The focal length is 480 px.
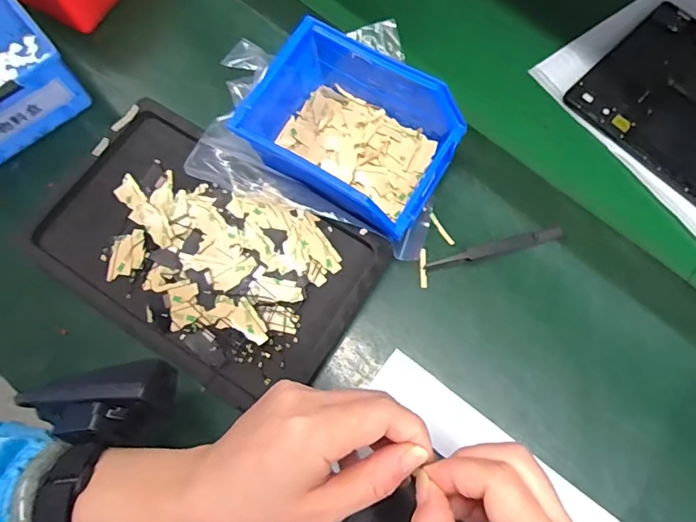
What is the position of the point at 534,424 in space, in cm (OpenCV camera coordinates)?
(13.5, 11.8, 34.3)

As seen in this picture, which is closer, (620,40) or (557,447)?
(557,447)

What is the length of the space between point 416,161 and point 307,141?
91 millimetres

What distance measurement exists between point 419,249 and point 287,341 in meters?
0.123

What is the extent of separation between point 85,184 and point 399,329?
0.290m

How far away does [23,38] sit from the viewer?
506 millimetres

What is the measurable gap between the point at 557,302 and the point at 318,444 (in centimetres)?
23.4

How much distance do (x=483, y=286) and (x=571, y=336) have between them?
7.2 centimetres

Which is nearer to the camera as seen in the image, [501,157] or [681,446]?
[681,446]

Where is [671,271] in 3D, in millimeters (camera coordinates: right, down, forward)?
(260, 8, 379)

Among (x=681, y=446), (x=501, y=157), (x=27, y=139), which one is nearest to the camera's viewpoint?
(x=681, y=446)

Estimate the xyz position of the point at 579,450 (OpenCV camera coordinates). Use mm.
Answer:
(164, 135, 338)

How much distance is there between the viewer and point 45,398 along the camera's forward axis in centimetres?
29.2

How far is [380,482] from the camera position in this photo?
22.0 centimetres

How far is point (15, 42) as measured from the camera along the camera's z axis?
1.683ft

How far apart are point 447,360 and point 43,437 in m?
0.266

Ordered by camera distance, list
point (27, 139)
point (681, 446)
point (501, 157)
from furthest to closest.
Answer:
point (27, 139) > point (501, 157) > point (681, 446)

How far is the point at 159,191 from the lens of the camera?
0.407m

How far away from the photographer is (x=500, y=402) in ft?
1.146

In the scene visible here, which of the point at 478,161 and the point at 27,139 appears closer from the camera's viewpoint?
the point at 478,161

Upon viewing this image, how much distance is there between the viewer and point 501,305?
36.2 cm

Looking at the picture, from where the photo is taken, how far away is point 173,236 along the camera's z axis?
0.387 metres

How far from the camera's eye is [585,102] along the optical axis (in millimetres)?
427
